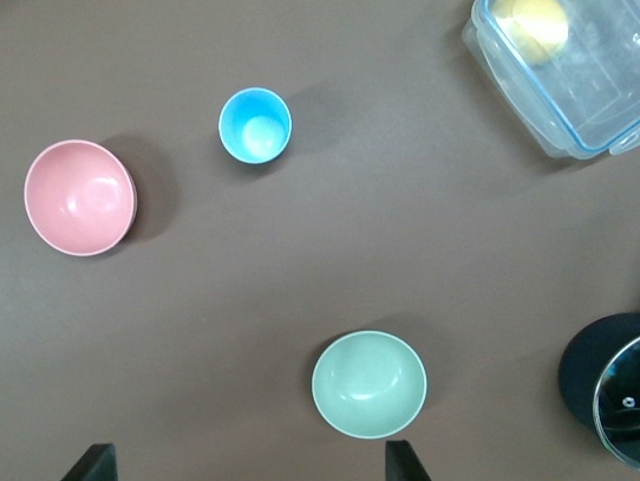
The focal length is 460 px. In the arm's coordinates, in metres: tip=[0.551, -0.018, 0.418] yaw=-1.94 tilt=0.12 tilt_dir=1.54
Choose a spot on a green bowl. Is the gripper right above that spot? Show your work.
Green bowl: at (370, 376)
Spot straight below the gripper: (308, 276)
Error right in the picture ~ 0.080 m
Error up in the picture ~ -0.130 m
Picture right, in the arm's axes = (cos(yaw), sin(yaw)) = (cos(-1.94), sin(-1.94)) = (-0.361, -0.933)
Picture up, in the arm's axes = (-sin(yaw), cos(yaw)) = (0.933, -0.361)
Move = error right * picture right + error up * picture up = 0.080 * (-0.361, -0.933) + (-0.130) * (0.933, -0.361) = (-0.150, -0.028) m
New position = tip + move = (0.551, -0.018) + (-0.150, -0.028) = (0.401, -0.046) m
Distance to move = sqrt((-0.150)**2 + (-0.028)**2) = 0.153 m
Lined up (within 0.02 m)? 0.153 >= 0.02, so no
